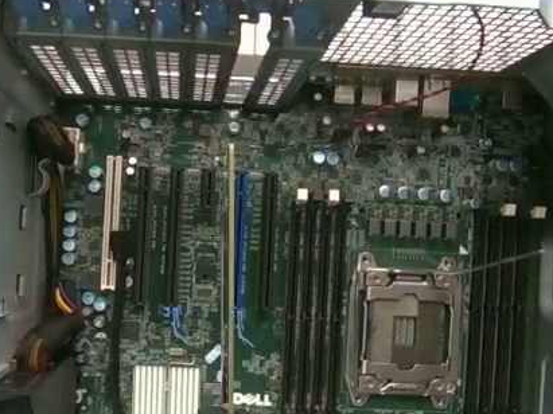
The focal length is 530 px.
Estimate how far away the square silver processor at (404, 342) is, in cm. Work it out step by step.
Physical size ≈ 8.3 cm
Edge pixels: (403, 394), (406, 269)
Size in the image = √((406 − 403)² + (394 − 269)²) = 125 px
Depth = focal length × physical size ÷ size in the image = 530 × 8.3 ÷ 125 = 35.2 cm
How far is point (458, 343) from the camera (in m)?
0.35
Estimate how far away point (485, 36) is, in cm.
26.9
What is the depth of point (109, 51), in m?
0.26
